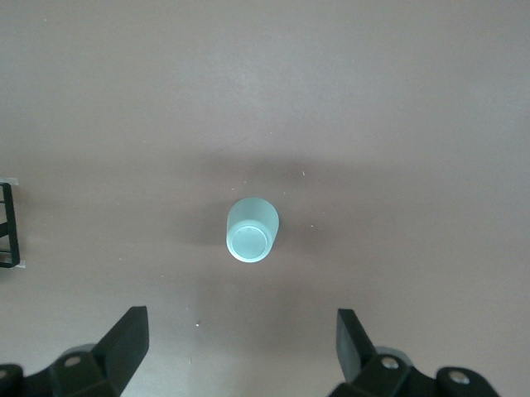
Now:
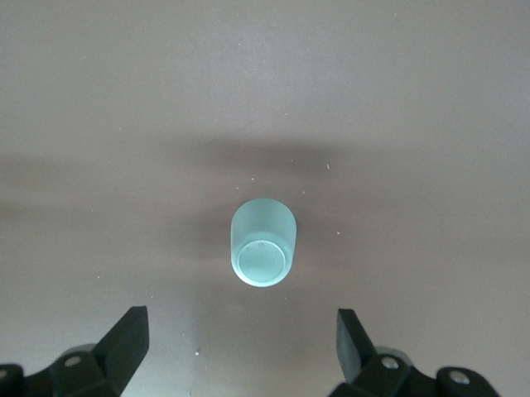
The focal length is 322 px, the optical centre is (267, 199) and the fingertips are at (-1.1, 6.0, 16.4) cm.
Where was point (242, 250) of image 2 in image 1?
[234, 233]
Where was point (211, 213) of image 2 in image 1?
[212, 208]
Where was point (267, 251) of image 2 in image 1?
[254, 235]
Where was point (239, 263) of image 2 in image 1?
[232, 243]
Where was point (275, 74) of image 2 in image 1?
[263, 102]
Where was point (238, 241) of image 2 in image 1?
[231, 227]
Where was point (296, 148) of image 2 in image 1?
[279, 159]
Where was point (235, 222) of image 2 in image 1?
[230, 214]
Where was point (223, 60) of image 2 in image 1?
[224, 91]
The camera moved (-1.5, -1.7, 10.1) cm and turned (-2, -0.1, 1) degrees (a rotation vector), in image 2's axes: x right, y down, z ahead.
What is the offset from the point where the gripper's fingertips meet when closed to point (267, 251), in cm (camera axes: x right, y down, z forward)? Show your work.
In image 1: (254, 235)
Lens distortion: small
Without the rotation = (254, 235) rotated by (2, 0.1, -1) degrees = (255, 224)
Shift in y = 224 - 251 = -27 px
Pixels from centre = 224 - 199 = 25 px
Depth = (focal length * move down - pixels from centre * move ahead) / shift = (322 * (-1.7) - 25 * 10.1) / (-27) = (-547.4 - 252.5) / (-27) = -799.9 / (-27) = 29.6 cm
Right of the camera = (x - centre x) * depth / focal length = (267 - 267) * 29.6 / 322 = 0.0 cm
Down from the camera = (y - centre y) * depth / focal length = (251 - 199) * 29.6 / 322 = 4.8 cm
Offset = (right, down, depth) - fingertips = (0.0, 4.8, 29.6) - (-1.1, 6.0, 16.4) = (1.1, -1.2, 13.2) cm
Between the fingers? no
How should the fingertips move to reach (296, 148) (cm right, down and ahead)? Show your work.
In image 1: (279, 159)
Lens distortion: small
Without the rotation = (279, 159) rotated by (2, 0.1, -1) degrees = (279, 147)
Shift in x = 279 - 296 = -17 px
Pixels from centre = 279 - 267 = 12 px
Depth = (focal length * move right - pixels from centre * move ahead) / shift = (322 * (-1.5) - 12 * 10.1) / (-17) = (-483 - 121.2) / (-17) = -604.2 / (-17) = 35.5 cm
Right of the camera = (x - centre x) * depth / focal length = (296 - 267) * 35.5 / 322 = 3.2 cm
Down from the camera = (y - centre y) * depth / focal length = (148 - 199) * 35.5 / 322 = -5.6 cm
Offset = (right, down, depth) - fingertips = (3.2, -5.6, 35.5) - (-1.1, 6.0, 16.4) = (4.3, -11.6, 19.1) cm
Between the fingers? no
